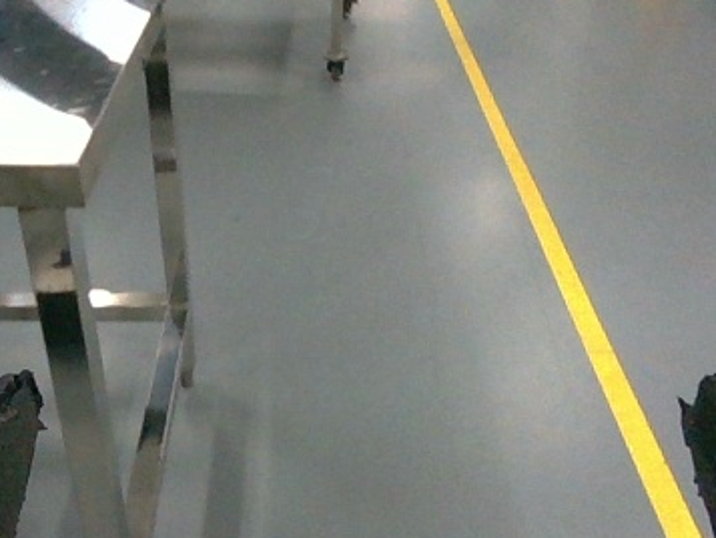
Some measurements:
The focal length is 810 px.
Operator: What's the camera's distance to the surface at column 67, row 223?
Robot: 607mm
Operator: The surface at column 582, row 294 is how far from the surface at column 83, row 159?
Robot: 1440mm
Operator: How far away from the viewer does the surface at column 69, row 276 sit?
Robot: 641mm
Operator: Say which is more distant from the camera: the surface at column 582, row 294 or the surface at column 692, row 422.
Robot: the surface at column 582, row 294
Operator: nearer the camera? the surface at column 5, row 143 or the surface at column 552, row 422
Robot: the surface at column 5, row 143
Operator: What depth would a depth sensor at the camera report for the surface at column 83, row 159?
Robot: 594mm
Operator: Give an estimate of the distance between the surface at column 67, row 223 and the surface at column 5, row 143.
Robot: 82mm
